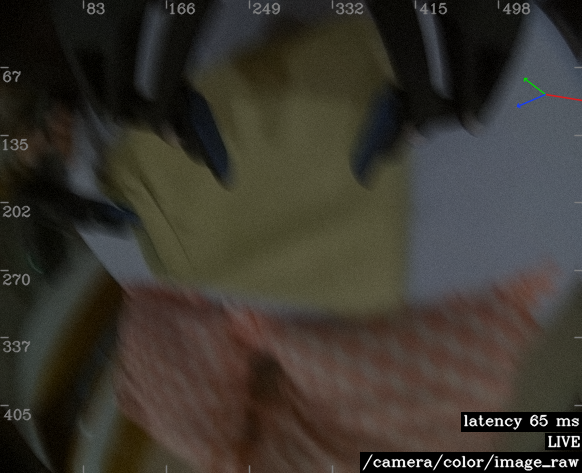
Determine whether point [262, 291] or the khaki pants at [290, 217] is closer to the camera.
The nearer to the camera, of point [262, 291] and the khaki pants at [290, 217], is the khaki pants at [290, 217].
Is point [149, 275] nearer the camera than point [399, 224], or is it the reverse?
Checking point [149, 275] against point [399, 224], the one with less depth is point [399, 224].
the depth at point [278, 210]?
The distance from the camera to point [278, 210] comes out to 18.1cm.
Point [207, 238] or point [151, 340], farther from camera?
Out of point [207, 238] and point [151, 340], the one further from the camera is point [151, 340].
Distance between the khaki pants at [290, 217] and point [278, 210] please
The estimated distance from point [278, 210] to the khaki pants at [290, 217] is 1.2cm.
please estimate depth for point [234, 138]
Relative to the camera, point [234, 138] sits at a depth of 15.9cm.
